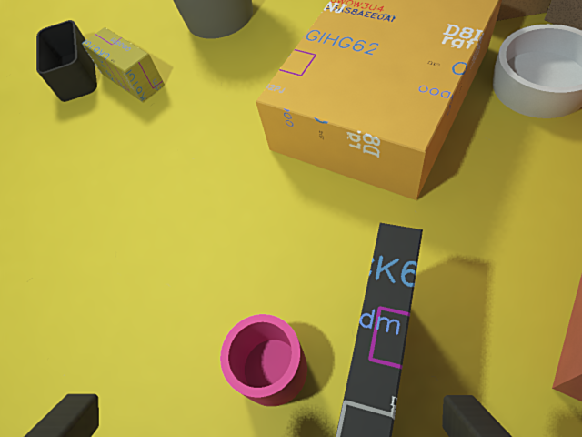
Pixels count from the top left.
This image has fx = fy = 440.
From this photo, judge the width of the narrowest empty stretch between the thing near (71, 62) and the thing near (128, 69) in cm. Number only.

0.5

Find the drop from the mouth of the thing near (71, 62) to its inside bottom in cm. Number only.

3.1

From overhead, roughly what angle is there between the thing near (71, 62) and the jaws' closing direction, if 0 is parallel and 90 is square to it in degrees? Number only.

72

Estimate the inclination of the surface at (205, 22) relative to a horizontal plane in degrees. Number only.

83

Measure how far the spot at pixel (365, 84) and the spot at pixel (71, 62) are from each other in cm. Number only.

26.1

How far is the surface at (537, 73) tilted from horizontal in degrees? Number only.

0

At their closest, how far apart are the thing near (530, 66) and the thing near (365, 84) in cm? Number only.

1.1

